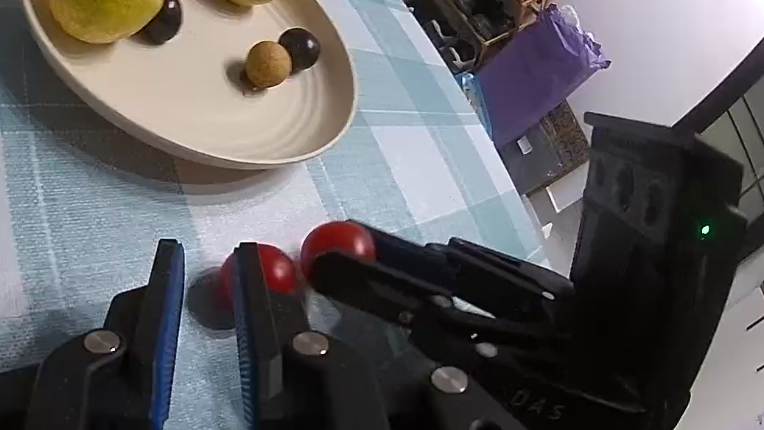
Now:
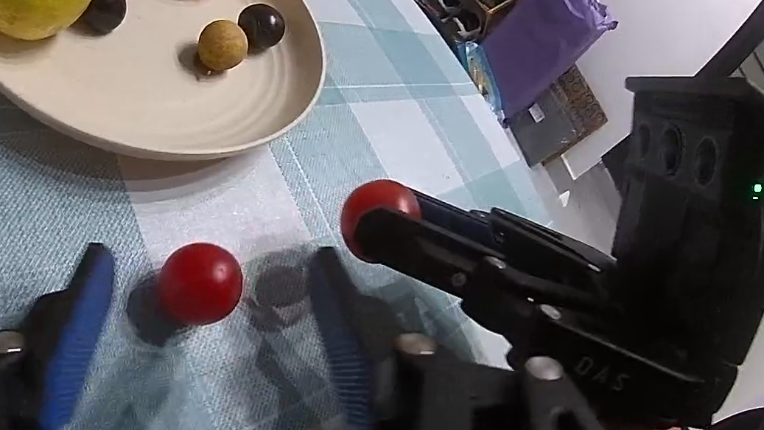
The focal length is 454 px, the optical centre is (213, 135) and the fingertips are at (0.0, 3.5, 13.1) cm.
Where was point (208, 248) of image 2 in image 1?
[266, 248]
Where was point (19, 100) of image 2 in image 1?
[93, 100]
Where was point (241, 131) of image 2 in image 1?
[283, 146]
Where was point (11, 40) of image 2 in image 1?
[76, 42]
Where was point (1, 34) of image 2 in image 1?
[66, 34]
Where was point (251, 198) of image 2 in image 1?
[290, 208]
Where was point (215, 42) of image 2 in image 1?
[263, 61]
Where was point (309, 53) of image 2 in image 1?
[340, 77]
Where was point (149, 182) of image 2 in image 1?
[203, 187]
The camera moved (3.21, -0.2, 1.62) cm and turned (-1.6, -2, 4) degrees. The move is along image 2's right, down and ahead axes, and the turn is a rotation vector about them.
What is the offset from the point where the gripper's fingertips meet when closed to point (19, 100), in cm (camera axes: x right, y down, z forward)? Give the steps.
Same point in image 1: (93, 100)
Lens distortion: too large to triangulate
Depth by eye ≈ 16.4 cm
Right of the camera ≈ -7.5 cm
Down from the camera ≈ -1.4 cm
Offset = (right, down, depth) − fingertips = (-7.5, -1.4, 16.4) − (0.0, 3.5, 13.1) = (-7.5, -4.9, 3.3) cm
Is that point where the fingertips would close? no
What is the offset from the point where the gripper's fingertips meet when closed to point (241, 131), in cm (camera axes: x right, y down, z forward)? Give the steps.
Same point in image 1: (283, 146)
Lens distortion: small
Without the rotation = (283, 146) rotated by (1.6, 2, -4) degrees = (299, 128)
Parallax in x = 299 − 241 = 58 px
Pixels from centre = 299 − 213 = 86 px
Depth = (focal length × move right − pixels from centre × move ahead) / parallax = (454 × 3.21 − 86 × 1.62) / 58 = (1457.34 − 139.32) / 58 = 1318.02 / 58 = 22.7 cm
Right of the camera = (x − centre x) × depth / focal length = (241 − 213) × 22.7 / 454 = 1.4 cm
Down from the camera = (y − centre y) × depth / focal length = (131 − 135) × 22.7 / 454 = -0.2 cm
Offset = (right, down, depth) − fingertips = (1.4, -0.2, 22.7) − (0.0, 3.5, 13.1) = (1.4, -3.7, 9.6) cm
Is that point where the fingertips would close? no
